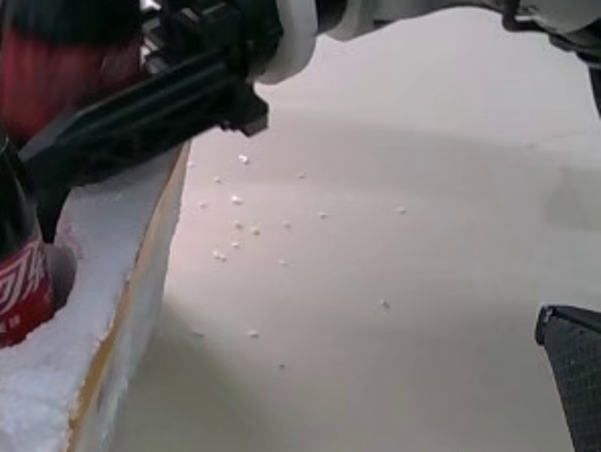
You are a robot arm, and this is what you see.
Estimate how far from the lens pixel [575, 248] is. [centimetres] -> Around 41.9 cm.
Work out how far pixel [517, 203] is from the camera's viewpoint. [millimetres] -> Around 442 mm.
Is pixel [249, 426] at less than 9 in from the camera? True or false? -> False.
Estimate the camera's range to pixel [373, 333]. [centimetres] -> Around 35.0 cm.
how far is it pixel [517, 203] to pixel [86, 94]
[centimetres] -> Around 27.3 cm.
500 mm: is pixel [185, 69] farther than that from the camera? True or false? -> False.
